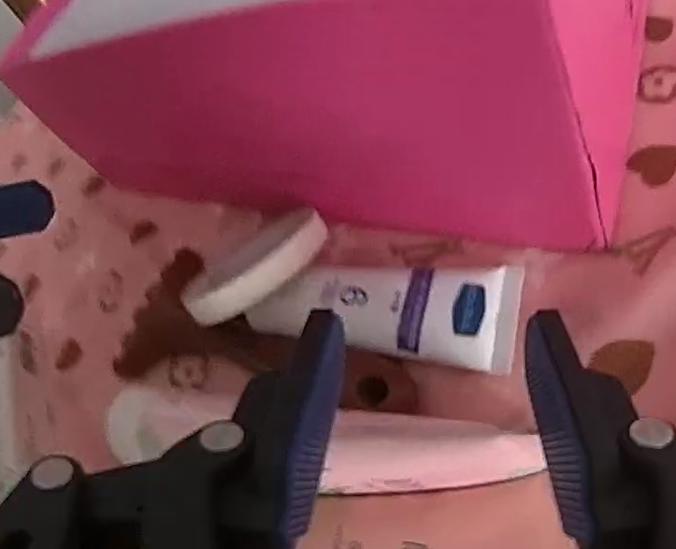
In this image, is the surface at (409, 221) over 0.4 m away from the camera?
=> no
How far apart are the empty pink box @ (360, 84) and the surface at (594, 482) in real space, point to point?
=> approximately 0.107 m
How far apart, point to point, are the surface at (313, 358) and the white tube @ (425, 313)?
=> approximately 0.076 m
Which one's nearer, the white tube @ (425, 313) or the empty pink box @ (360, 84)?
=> the empty pink box
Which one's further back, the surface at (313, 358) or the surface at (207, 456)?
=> the surface at (313, 358)
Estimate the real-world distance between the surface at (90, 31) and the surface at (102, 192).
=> approximately 0.097 m
